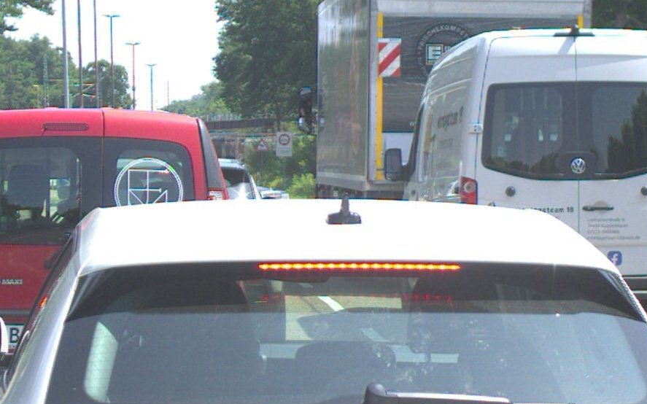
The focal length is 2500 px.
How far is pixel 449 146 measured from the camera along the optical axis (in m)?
24.0

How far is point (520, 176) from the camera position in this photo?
822 inches

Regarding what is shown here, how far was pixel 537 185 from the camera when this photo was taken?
2086 centimetres

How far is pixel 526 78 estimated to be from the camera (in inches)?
824

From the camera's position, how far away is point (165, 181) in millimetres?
12642
